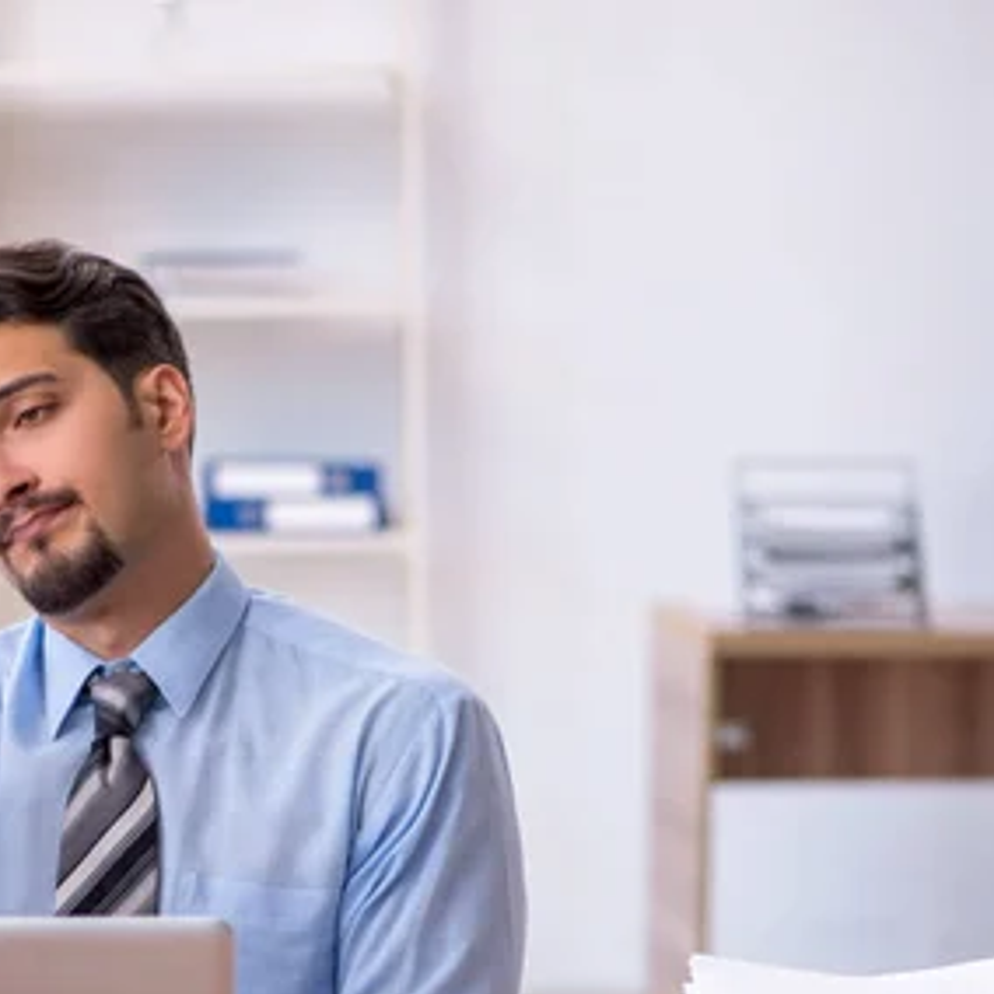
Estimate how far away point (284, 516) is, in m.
5.633
